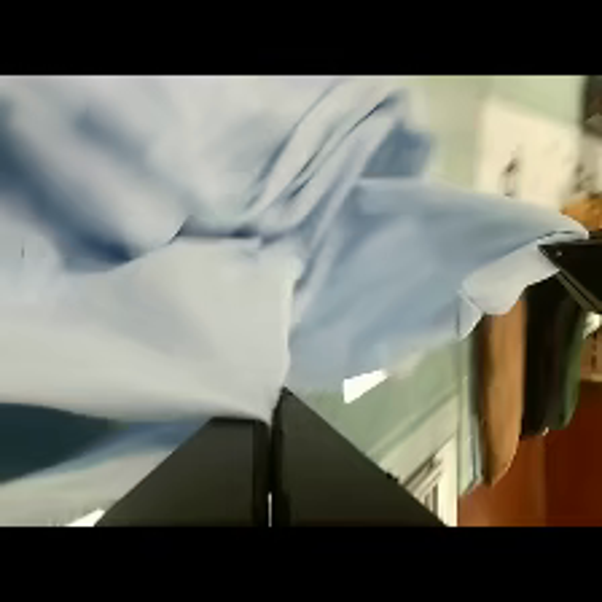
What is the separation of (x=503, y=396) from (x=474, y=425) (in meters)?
0.068

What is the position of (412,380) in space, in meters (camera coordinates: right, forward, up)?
(0.147, 0.719, -0.077)

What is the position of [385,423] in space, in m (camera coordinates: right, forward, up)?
(0.109, 0.672, -0.117)

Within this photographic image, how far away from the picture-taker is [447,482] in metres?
0.828

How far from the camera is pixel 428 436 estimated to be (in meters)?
0.770

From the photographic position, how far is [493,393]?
897 millimetres

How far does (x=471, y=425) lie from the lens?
0.892 meters

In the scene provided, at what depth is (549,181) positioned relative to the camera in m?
1.107

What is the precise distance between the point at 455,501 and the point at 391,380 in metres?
0.288

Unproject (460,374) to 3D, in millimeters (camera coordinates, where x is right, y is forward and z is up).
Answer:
(234, 839, -83)

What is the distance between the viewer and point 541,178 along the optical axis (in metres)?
1.065

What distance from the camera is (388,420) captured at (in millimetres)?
678

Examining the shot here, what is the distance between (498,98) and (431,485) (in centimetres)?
51.3

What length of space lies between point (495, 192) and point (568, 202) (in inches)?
16.81

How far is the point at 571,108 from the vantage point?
1.185 metres

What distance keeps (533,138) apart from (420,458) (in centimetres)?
55.9

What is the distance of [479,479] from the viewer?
942 mm
